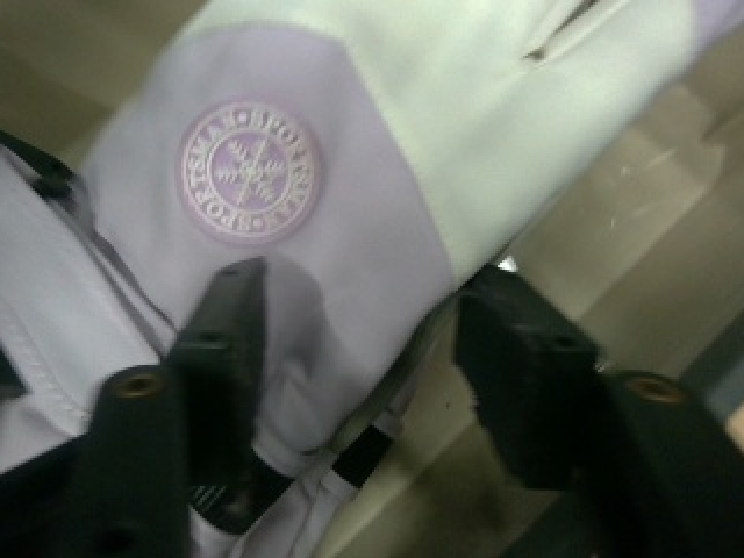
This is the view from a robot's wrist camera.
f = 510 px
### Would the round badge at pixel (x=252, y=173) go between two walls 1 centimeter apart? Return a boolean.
False

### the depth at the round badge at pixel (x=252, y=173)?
The camera is 104 millimeters from the round badge at pixel (x=252, y=173).

